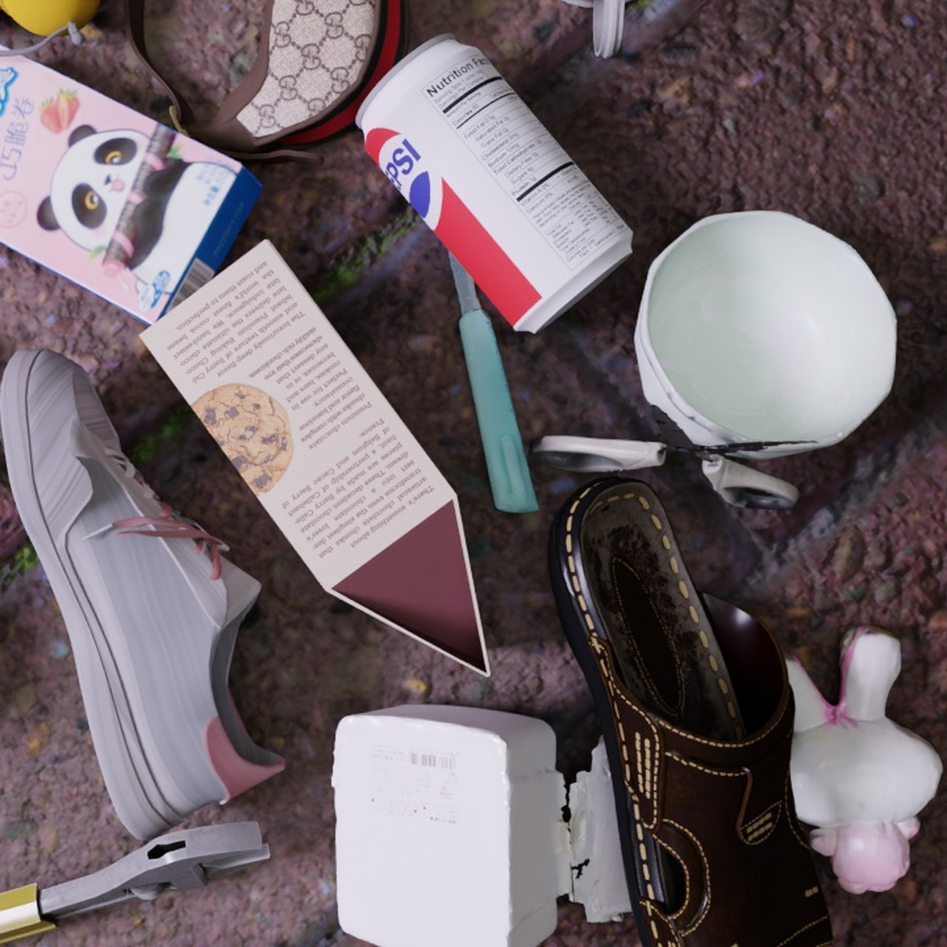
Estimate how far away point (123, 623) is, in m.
0.521
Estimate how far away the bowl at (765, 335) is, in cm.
56.1
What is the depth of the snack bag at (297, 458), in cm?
56.1
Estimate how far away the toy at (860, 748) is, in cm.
57.2
